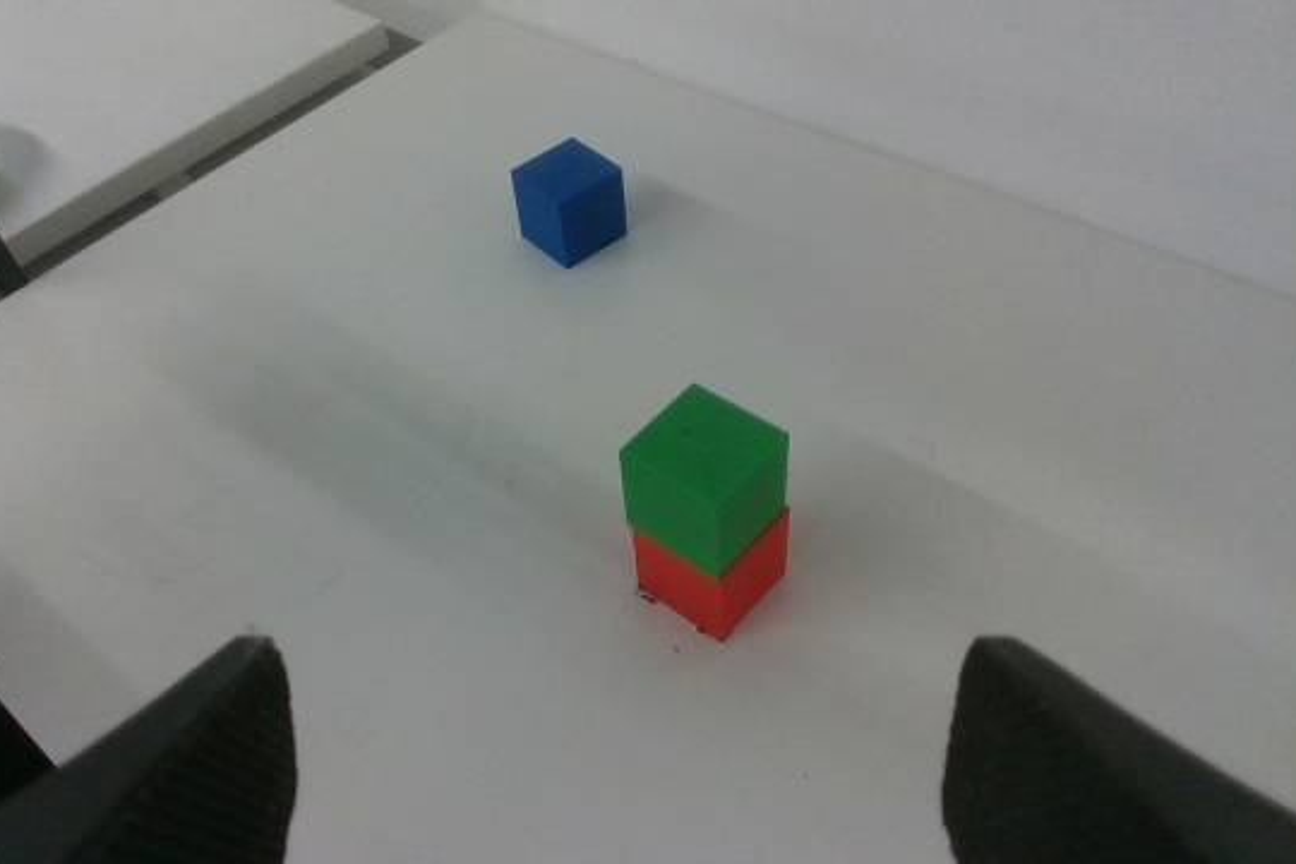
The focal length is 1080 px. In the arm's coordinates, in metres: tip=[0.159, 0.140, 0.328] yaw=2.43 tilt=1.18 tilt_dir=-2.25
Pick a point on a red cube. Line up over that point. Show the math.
Red cube: pixel (718, 577)
Going straight down, the gripper lands: below the picture
Gap right in the picture ~ 0.037 m
Gap up in the picture ~ 0.230 m
Picture right, in the arm's axes = (cos(yaw), sin(yaw)) = (cos(2.43), sin(2.43)) = (-0.757, 0.653)
Picture up, in the arm's axes = (-sin(yaw), cos(yaw)) = (-0.653, -0.757)
Move = gap right * picture right + gap up * picture up = 0.037 * (-0.757, 0.653) + 0.230 * (-0.653, -0.757) = (-0.178, -0.150) m
Goal = tip + move = (0.159, 0.140) + (-0.178, -0.150) = (-0.019, -0.010) m
Length of the move = sqrt((-0.178)**2 + (-0.150)**2) = 0.233 m
Already lined up (within 0.02 m)? 0.233 >= 0.02, so no
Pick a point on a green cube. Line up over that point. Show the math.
Green cube: pixel (704, 469)
Going straight down, the gripper lands: below the picture
Gap right in the picture ~ 0.032 m
Gap up in the picture ~ 0.243 m
Picture right, in the arm's axes = (cos(yaw), sin(yaw)) = (cos(2.43), sin(2.43)) = (-0.757, 0.653)
Picture up, in the arm's axes = (-sin(yaw), cos(yaw)) = (-0.653, -0.757)
Move = gap right * picture right + gap up * picture up = 0.032 * (-0.757, 0.653) + 0.243 * (-0.653, -0.757) = (-0.183, -0.163) m
Goal = tip + move = (0.159, 0.140) + (-0.183, -0.163) = (-0.024, -0.023) m
Length of the move = sqrt((-0.183)**2 + (-0.163)**2) = 0.245 m
Already lined up (within 0.02 m)? 0.245 >= 0.02, so no
